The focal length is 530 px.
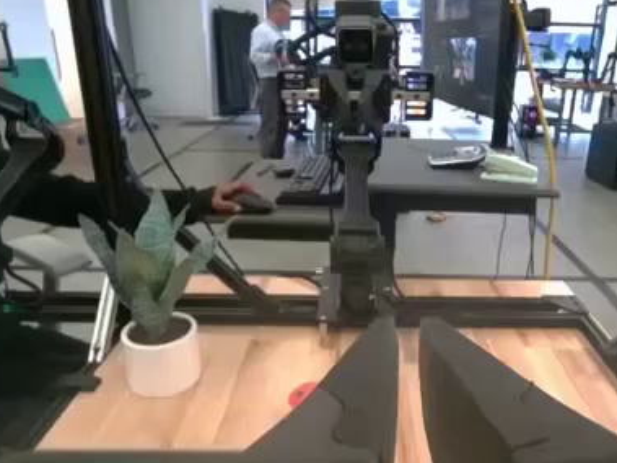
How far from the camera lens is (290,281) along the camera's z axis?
962mm

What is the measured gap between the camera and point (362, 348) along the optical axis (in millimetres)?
87

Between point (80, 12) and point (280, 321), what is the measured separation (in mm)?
503

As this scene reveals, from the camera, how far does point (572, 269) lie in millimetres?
2920

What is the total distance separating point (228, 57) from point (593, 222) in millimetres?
3809

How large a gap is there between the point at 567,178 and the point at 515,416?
5.313m

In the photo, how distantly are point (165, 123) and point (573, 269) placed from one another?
4197 millimetres

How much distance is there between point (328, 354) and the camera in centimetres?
76.0

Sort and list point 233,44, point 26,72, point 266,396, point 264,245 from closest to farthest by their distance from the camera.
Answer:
point 266,396
point 264,245
point 26,72
point 233,44

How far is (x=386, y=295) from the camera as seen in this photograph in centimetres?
83.1

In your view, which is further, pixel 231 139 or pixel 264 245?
pixel 231 139

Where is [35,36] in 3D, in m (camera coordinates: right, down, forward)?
(-2.306, -1.652, 4.752)

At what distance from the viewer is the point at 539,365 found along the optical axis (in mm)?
713

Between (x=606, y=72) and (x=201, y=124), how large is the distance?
153.54 inches

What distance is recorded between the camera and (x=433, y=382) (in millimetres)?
85

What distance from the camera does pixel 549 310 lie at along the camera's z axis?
2.724 feet

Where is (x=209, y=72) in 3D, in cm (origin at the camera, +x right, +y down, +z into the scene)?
(-98.2, -159.5, 546.9)

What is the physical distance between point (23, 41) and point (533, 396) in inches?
211.91

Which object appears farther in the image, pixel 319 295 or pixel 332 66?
pixel 319 295

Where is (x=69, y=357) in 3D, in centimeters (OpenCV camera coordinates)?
(-35.1, 18.7, 81.2)

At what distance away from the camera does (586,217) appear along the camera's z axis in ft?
12.329

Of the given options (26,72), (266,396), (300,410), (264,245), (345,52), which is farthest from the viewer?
(26,72)

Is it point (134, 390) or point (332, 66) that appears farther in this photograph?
point (134, 390)
